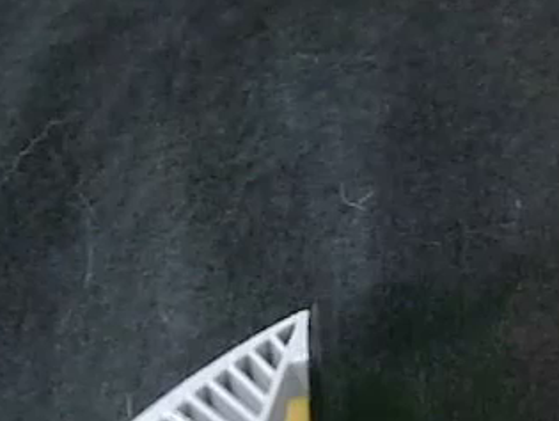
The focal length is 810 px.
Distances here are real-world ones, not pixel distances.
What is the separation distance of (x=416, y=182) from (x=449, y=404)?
0.040 meters

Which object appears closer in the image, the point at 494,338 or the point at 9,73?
the point at 494,338

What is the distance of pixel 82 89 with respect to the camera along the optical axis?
158 millimetres

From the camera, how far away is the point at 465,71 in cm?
14.9

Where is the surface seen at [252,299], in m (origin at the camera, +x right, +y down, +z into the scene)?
(-0.005, 0.016, 0.147)

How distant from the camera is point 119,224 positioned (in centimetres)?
15.3

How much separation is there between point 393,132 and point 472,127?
15mm

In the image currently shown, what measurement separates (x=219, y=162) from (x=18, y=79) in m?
0.042

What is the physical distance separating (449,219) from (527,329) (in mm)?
24

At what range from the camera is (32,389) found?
0.492 ft

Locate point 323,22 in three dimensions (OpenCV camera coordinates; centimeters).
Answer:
(0.9, -3.6, 15.5)

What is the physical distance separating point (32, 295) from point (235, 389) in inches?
2.30

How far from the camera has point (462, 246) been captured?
144 mm

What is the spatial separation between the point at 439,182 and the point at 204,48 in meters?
0.052

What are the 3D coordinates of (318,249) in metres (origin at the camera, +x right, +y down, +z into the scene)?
(0.007, 0.007, 0.147)

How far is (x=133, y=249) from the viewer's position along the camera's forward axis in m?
0.152

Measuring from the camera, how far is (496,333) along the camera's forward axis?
5.53 inches

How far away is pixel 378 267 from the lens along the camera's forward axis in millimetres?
145

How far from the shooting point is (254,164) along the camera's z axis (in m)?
0.152
